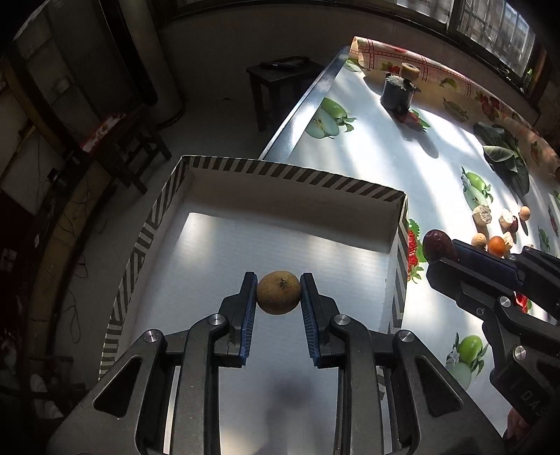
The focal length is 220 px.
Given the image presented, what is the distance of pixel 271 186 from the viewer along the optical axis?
218mm

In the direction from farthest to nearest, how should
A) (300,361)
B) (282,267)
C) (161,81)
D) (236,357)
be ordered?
(161,81) → (282,267) → (300,361) → (236,357)

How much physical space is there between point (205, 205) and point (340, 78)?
330mm

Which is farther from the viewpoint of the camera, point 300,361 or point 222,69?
point 222,69

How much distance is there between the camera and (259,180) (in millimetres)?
215

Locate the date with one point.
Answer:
(438, 245)

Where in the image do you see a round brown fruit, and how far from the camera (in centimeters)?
(279, 292), 10.7 centimeters

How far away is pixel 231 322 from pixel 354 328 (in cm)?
4.8

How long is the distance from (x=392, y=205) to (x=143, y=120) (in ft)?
4.484

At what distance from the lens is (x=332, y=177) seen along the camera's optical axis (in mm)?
194

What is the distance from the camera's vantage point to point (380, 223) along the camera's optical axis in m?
0.205

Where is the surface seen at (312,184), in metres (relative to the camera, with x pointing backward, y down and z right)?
(-0.205, -0.044, 0.034)

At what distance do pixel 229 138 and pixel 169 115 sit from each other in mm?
649

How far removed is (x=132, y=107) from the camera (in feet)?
3.034

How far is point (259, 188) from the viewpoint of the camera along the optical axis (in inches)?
8.68

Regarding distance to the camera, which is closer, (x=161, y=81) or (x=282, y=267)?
(x=282, y=267)

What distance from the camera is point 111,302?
2.953 ft

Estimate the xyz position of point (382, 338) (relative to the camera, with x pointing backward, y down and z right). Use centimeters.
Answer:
(-7.0, 4.3, 4.1)

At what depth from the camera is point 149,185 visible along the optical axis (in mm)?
1219
